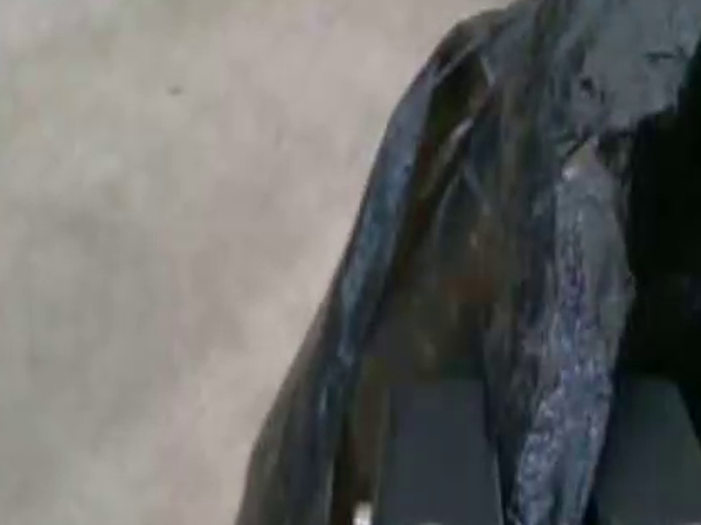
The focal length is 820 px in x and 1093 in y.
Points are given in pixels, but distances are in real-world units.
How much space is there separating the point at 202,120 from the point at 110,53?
0.068 m

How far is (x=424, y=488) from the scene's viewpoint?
0.100 m

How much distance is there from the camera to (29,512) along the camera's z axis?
432 millimetres

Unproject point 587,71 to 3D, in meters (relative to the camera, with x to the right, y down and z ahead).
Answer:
(0.034, -0.020, 0.116)

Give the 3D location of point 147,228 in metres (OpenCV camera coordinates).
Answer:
(-0.125, -0.015, 0.535)

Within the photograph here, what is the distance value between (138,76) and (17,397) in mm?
200

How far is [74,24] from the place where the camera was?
0.585m

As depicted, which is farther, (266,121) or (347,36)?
(347,36)

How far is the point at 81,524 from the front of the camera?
0.439 m

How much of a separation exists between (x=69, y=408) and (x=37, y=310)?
4.9cm

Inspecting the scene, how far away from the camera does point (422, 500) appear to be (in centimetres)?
9.8

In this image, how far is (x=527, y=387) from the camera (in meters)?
0.102

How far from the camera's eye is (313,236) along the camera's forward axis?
58.3cm

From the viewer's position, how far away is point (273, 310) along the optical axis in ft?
1.781

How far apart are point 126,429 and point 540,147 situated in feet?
1.300

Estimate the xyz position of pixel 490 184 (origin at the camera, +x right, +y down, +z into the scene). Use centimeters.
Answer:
(2.2, -0.9, 12.7)

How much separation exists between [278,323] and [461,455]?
1.440 feet

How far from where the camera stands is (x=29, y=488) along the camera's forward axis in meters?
0.437

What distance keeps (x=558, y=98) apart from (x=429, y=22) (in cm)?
63.7
